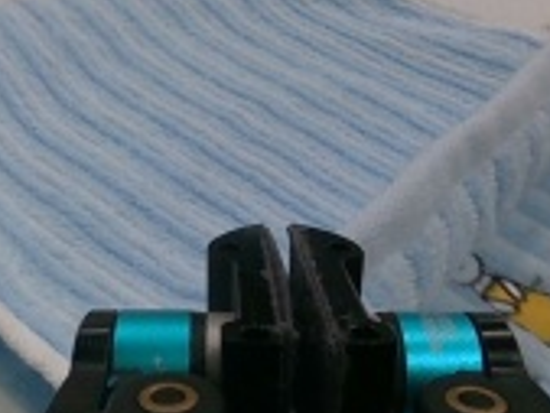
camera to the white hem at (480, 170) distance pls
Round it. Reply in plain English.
The camera is separated from the white hem at (480, 170) by 0.20 metres.

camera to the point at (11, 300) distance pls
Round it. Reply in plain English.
The camera is separated from the point at (11, 300) by 0.17 metres.

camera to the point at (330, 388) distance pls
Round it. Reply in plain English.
The camera is separated from the point at (330, 388) by 0.08 metres.

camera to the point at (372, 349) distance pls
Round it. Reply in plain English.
The camera is separated from the point at (372, 349) by 0.08 metres.

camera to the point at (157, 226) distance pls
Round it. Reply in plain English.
The camera is separated from the point at (157, 226) by 0.21 metres.

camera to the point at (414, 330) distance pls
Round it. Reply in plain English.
The camera is separated from the point at (414, 330) by 0.08 metres.

